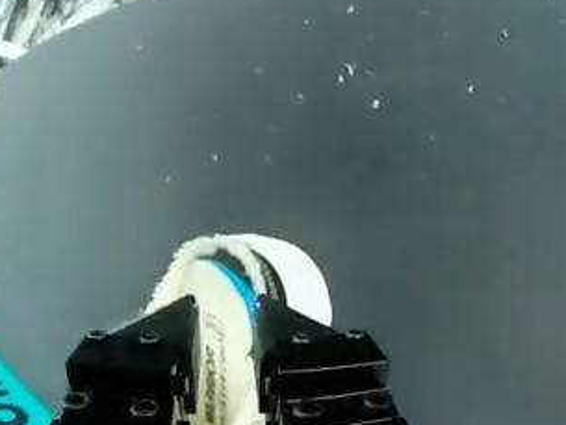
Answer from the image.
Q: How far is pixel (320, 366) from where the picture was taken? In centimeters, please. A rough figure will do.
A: 8 centimeters
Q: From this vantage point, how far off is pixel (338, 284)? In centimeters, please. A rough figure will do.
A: 19 centimeters
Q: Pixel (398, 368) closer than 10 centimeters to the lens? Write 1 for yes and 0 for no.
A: 0
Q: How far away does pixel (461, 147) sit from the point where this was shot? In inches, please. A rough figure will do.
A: 7 inches
